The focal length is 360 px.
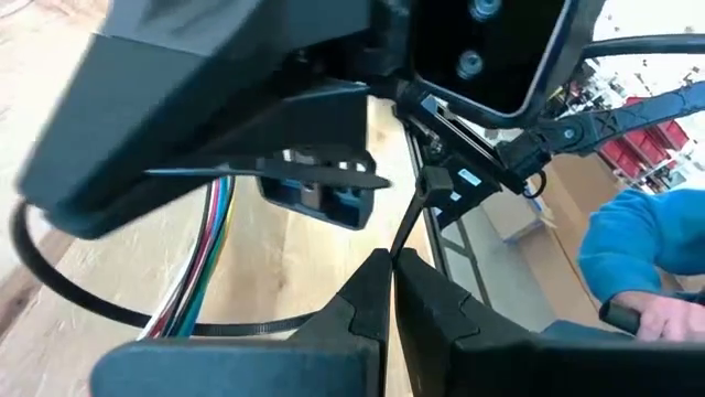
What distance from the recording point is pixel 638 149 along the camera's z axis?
3.431 meters

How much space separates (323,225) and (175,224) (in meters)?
0.096

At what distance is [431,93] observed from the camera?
0.407ft

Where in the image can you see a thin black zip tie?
(410, 215)

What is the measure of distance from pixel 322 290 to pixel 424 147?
382 millimetres

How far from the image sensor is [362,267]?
9.0 centimetres

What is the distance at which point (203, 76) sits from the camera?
69 millimetres

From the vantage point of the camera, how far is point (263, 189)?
0.176m

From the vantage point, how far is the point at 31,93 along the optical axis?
167 millimetres

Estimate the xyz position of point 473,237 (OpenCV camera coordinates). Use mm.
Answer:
(747, 231, 2261)

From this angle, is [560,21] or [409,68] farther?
[409,68]

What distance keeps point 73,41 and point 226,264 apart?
0.515 feet

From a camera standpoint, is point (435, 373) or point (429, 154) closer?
point (435, 373)

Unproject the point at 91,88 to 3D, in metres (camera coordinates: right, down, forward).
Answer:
(-0.048, -0.021, 0.065)

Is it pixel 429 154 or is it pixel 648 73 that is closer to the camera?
pixel 429 154

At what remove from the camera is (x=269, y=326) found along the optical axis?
0.173 m

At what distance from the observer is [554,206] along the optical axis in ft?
8.631

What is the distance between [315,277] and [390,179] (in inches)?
6.36
